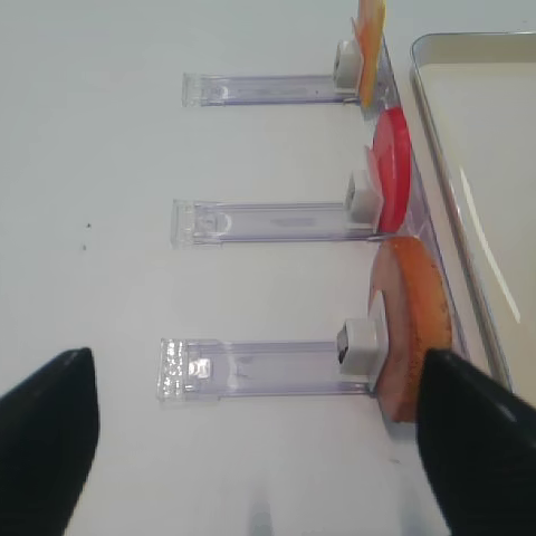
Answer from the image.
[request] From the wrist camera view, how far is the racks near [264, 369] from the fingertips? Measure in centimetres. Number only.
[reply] 22.5
